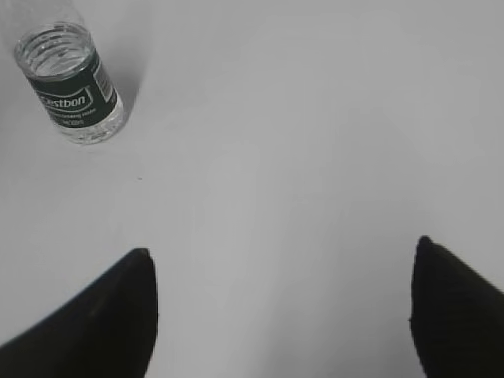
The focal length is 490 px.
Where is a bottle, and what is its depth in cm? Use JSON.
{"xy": [67, 76], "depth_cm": 36.0}
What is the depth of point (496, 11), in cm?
51.1
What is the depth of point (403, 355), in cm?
31.9
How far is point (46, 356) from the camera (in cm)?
7.5
